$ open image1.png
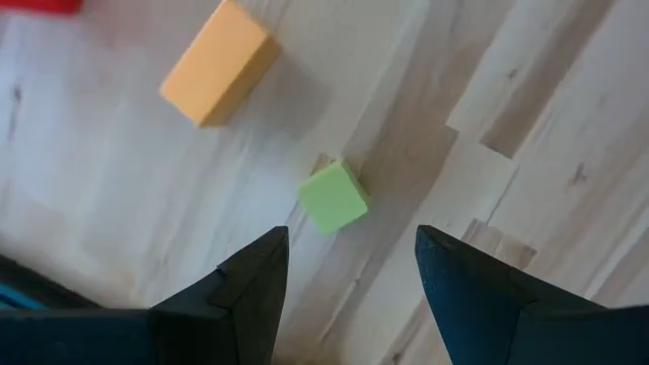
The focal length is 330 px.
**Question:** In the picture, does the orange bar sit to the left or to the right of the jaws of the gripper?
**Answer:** Left.

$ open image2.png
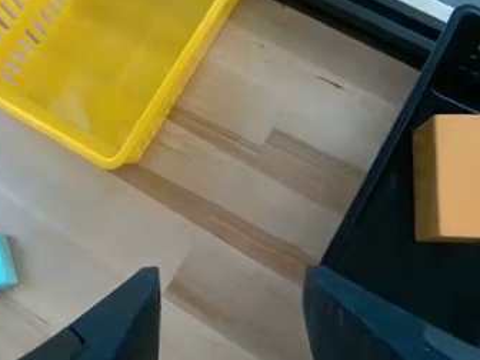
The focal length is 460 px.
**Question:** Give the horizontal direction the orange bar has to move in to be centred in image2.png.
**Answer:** Left.

